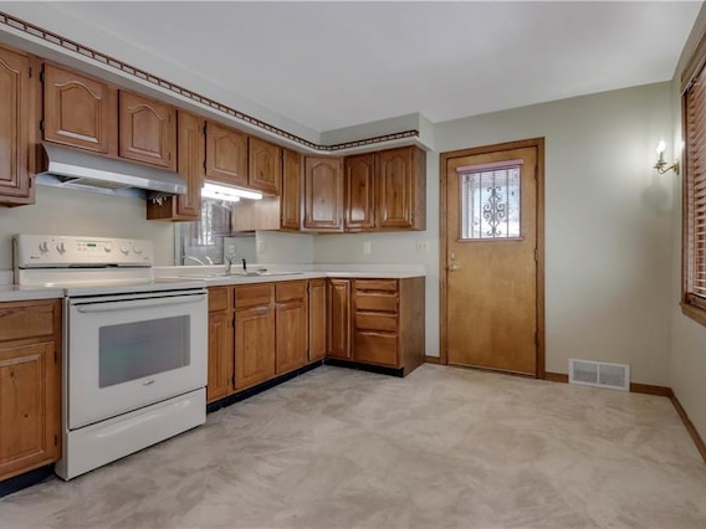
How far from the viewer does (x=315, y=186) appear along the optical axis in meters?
4.07

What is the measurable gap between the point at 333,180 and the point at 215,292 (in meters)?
1.94

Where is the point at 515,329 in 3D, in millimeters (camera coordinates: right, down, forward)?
(1446, 581, 3534)

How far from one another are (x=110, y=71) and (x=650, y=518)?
3.43 m

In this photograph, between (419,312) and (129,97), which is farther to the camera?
(419,312)

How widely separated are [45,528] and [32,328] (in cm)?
82

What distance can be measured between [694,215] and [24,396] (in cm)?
375

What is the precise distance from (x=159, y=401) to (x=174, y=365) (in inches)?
8.1

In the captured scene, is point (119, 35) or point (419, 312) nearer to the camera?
point (119, 35)

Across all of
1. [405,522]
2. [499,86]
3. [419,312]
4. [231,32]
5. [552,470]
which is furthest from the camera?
[419,312]

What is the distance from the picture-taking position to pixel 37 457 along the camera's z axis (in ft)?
5.93

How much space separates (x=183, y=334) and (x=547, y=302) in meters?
2.88

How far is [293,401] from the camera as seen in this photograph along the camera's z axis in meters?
2.89

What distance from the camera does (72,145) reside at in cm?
224

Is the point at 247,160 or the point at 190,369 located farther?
the point at 247,160

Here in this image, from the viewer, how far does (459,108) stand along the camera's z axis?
3.58 meters

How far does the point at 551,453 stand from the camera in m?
2.10

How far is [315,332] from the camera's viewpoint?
365cm

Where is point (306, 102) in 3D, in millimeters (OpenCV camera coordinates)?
(-405, -1414, 3464)

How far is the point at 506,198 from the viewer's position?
3.62 m

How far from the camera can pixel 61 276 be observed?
2.34m

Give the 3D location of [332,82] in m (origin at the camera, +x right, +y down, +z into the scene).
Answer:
(-0.16, -1.40, 3.06)

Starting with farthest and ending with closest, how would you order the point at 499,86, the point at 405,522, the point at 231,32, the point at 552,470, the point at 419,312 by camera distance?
the point at 419,312 > the point at 499,86 > the point at 231,32 > the point at 552,470 > the point at 405,522
